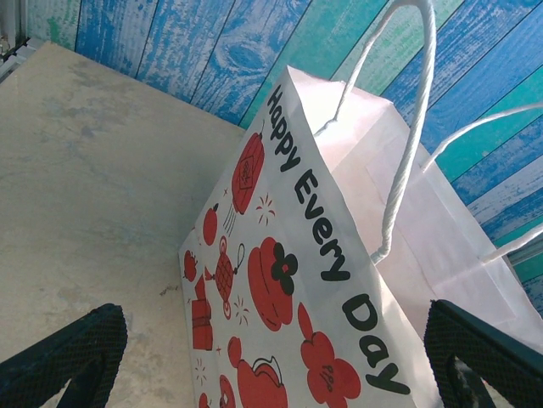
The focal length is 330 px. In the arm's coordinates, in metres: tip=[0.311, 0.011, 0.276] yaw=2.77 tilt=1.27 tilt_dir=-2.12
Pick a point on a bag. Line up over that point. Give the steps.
Bag: pixel (302, 320)
Going straight down, the gripper lands: below the picture
Error right in the picture ≈ 0.055 m
Error up in the picture ≈ 0.036 m
Picture right, in the arm's axes = (cos(yaw), sin(yaw)) = (cos(2.77), sin(2.77)) = (-0.932, 0.363)
Picture up, in the arm's axes = (-sin(yaw), cos(yaw)) = (-0.363, -0.932)
Move = error right × picture right + error up × picture up = 0.055 × (-0.932, 0.363) + 0.036 × (-0.363, -0.932) = (-0.064, -0.014) m
Target = tip + move = (0.311, 0.011) + (-0.064, -0.014) = (0.247, -0.003) m
Distance to move = √((-0.064)² + (-0.014)²) = 0.066 m
Already lined up (within 0.02 m)? 0.066 ≥ 0.02, so no
